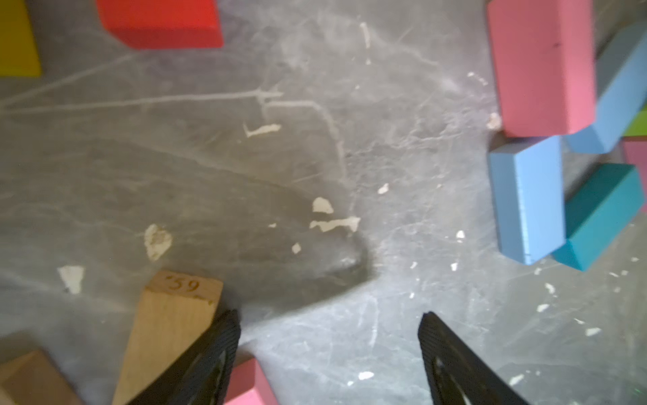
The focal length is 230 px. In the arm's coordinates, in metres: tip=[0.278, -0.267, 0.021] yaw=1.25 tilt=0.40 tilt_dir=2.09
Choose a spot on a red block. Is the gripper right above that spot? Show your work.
Red block: at (151, 24)
Going straight down, the gripper lands at: (317, 302)
Gap right in the picture ≈ -0.051 m
Gap up in the picture ≈ 0.100 m
Picture right, in the arm's axes = (cos(yaw), sin(yaw)) = (cos(1.25), sin(1.25)) = (0.315, 0.949)
Picture up, in the arm's axes = (-sin(yaw), cos(yaw)) = (-0.949, 0.315)
Move = gap right · picture right + gap up · picture up = -0.051 · (0.315, 0.949) + 0.100 · (-0.949, 0.315) = (-0.111, -0.017) m
Target = tip + move = (0.278, -0.267) + (-0.111, -0.017) = (0.167, -0.284) m
Distance to move = √((-0.111)² + (-0.017)²) = 0.112 m
Lined up (within 0.02 m)? 0.112 ≥ 0.02, so no
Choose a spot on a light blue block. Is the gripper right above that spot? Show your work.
Light blue block: at (526, 162)
Going straight down, the gripper lands at: (317, 302)
Gap right in the picture ≈ 0.100 m
Gap up in the picture ≈ 0.062 m
Picture right, in the arm's axes = (cos(yaw), sin(yaw)) = (cos(1.25), sin(1.25)) = (0.315, 0.949)
Picture up, in the arm's axes = (-sin(yaw), cos(yaw)) = (-0.949, 0.315)
Move = gap right · picture right + gap up · picture up = 0.100 · (0.315, 0.949) + 0.062 · (-0.949, 0.315) = (-0.027, 0.114) m
Target = tip + move = (0.278, -0.267) + (-0.027, 0.114) = (0.251, -0.153) m
Distance to move = √((-0.027)² + 0.114²) = 0.117 m
Lined up (within 0.02 m)? 0.117 ≥ 0.02, so no
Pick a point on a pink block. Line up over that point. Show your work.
Pink block: at (540, 32)
Going straight down, the gripper lands at: (317, 302)
Gap right in the picture ≈ 0.088 m
Gap up in the picture ≈ 0.110 m
Picture right, in the arm's axes = (cos(yaw), sin(yaw)) = (cos(1.25), sin(1.25)) = (0.315, 0.949)
Picture up, in the arm's axes = (-sin(yaw), cos(yaw)) = (-0.949, 0.315)
Move = gap right · picture right + gap up · picture up = 0.088 · (0.315, 0.949) + 0.110 · (-0.949, 0.315) = (-0.077, 0.118) m
Target = tip + move = (0.278, -0.267) + (-0.077, 0.118) = (0.201, -0.149) m
Distance to move = √((-0.077)² + 0.118²) = 0.141 m
Lined up already (within 0.02 m)? 0.141 ≥ 0.02, so no
